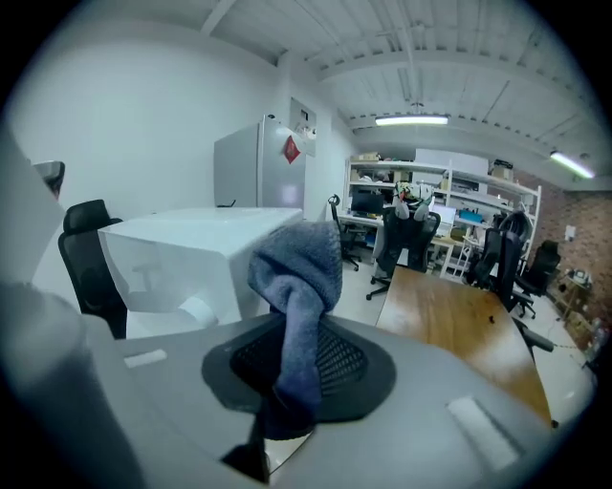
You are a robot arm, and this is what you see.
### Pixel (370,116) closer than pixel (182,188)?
No

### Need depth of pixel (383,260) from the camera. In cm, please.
138.7cm

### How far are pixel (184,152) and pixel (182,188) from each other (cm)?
28.3cm

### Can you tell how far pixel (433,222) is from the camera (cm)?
98.9cm

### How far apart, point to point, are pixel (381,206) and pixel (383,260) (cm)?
142.6cm

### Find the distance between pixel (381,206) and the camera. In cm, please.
240.0cm

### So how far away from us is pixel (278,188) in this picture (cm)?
88.1cm

